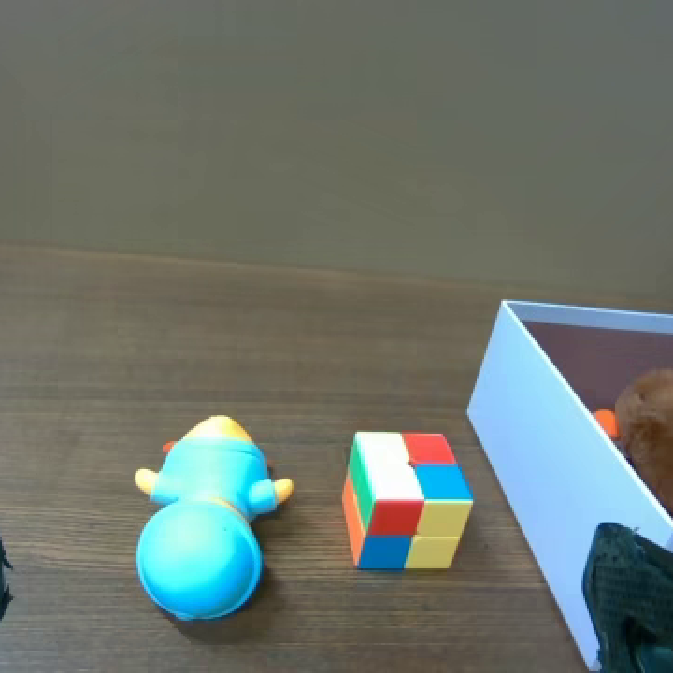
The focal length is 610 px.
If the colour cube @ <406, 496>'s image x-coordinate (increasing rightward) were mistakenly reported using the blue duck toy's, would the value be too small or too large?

too small

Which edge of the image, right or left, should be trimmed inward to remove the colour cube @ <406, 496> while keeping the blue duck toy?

right

